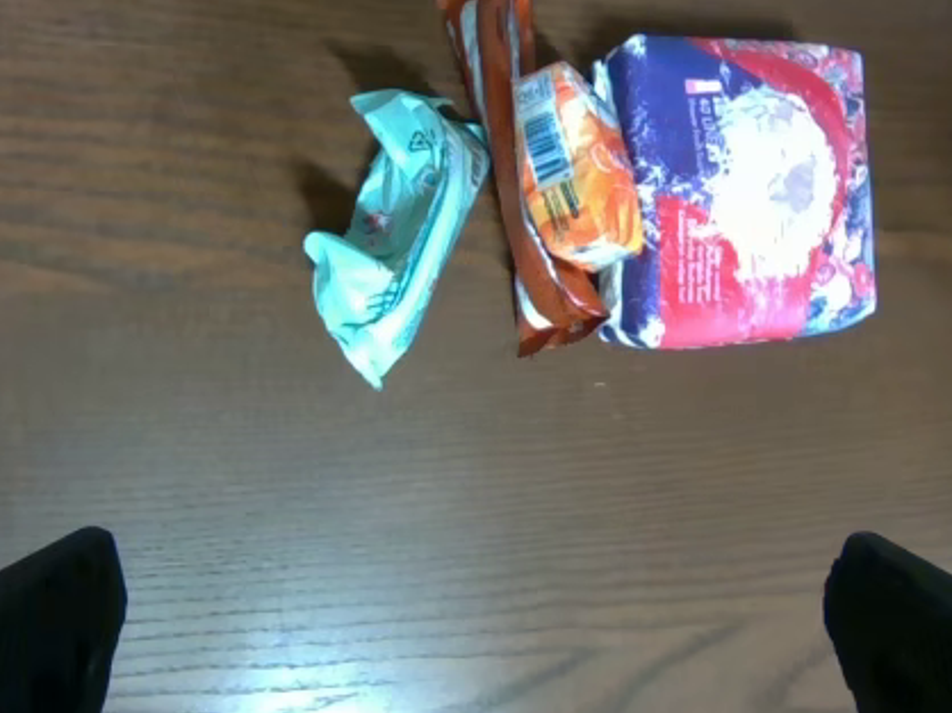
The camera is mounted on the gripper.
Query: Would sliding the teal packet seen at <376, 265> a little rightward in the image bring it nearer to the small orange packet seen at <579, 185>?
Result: yes
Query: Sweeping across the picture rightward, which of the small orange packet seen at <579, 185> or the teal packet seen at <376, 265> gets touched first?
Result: the teal packet
